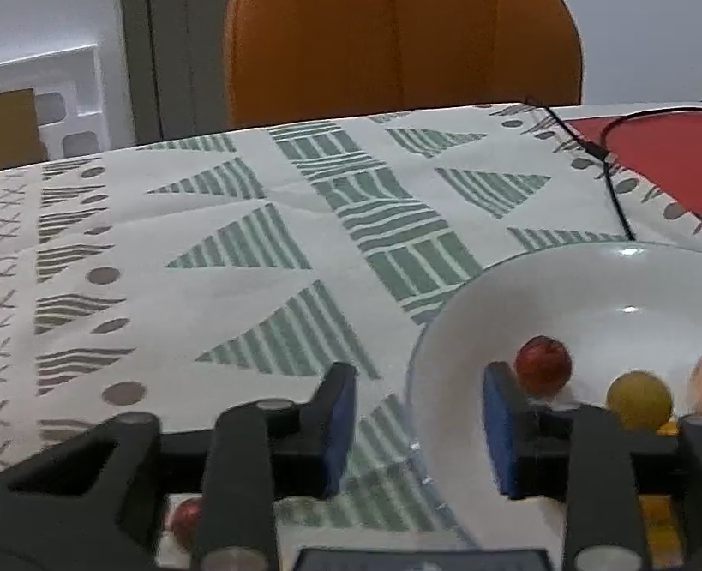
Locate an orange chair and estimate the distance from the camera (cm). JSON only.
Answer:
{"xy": [398, 20], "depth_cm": 74.1}

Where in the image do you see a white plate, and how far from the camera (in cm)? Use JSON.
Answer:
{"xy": [651, 273], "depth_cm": 27.6}

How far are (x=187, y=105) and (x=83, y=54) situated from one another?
0.315 metres

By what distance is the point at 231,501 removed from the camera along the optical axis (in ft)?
0.248

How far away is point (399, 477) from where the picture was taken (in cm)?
22.5

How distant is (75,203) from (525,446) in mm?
371

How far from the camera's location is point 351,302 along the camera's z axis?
309mm

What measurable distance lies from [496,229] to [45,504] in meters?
0.319

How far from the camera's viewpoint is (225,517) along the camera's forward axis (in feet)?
0.237

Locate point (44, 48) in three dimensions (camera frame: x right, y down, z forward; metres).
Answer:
(-0.789, -0.569, 1.394)

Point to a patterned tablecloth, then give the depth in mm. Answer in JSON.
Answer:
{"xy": [45, 255], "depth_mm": 341}

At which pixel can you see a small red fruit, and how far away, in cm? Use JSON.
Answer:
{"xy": [542, 364], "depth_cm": 24.4}

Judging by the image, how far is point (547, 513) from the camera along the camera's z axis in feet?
0.668

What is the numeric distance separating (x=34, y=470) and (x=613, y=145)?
0.498m

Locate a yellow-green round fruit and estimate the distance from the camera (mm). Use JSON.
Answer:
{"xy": [637, 399], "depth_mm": 219}

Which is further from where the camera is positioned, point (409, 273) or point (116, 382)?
point (409, 273)

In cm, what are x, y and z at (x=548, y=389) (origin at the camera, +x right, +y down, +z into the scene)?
(7.9, 4.3, 24.7)

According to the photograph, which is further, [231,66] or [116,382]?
[231,66]

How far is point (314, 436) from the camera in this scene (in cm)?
10.4

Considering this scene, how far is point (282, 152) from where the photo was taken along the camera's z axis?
45.2 centimetres

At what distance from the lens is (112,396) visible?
10.08 inches

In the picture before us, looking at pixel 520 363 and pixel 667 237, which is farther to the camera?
pixel 667 237
